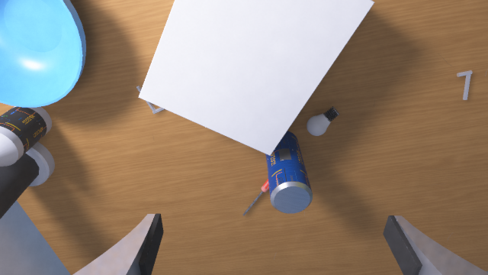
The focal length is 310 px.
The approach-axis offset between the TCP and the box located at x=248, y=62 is 230 millimetres.
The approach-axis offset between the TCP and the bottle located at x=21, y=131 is 267 millimetres.
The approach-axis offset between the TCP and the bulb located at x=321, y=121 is 302 millimetres.
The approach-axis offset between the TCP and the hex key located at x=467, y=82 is 320 millimetres.
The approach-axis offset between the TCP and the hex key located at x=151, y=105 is 323 millimetres.
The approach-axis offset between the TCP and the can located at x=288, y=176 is 208 millimetres.
